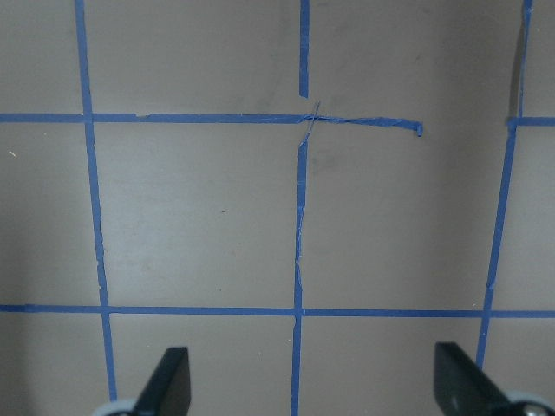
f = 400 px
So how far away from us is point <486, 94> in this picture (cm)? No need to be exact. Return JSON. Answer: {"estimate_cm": 45}
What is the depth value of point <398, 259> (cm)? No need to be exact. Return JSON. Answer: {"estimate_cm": 49}
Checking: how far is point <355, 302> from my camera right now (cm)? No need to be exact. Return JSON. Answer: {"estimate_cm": 51}
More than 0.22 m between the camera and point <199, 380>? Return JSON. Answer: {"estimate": true}
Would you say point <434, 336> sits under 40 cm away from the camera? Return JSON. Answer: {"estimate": false}
